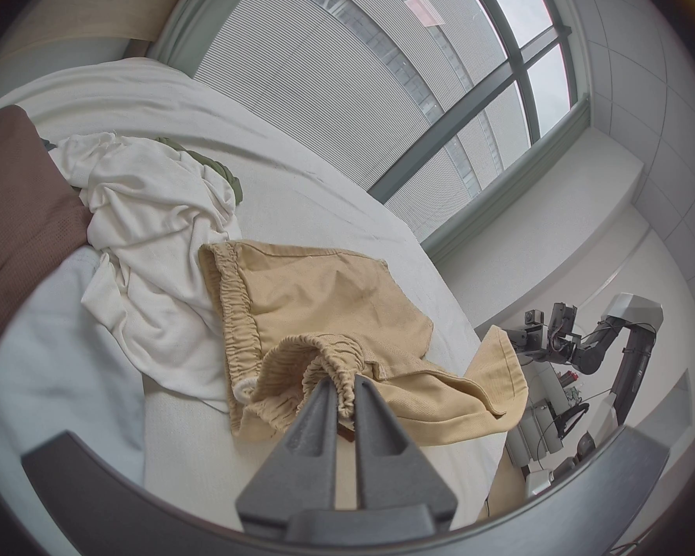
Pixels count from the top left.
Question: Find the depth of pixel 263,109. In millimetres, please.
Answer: around 802 millimetres

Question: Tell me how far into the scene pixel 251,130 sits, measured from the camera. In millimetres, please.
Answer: around 512 millimetres

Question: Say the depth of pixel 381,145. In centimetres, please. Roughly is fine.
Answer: around 119 centimetres

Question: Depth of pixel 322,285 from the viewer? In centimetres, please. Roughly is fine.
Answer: around 25 centimetres

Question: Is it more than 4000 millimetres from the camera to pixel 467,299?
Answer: no

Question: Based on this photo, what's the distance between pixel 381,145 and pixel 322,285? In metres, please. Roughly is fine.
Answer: around 1.32 metres

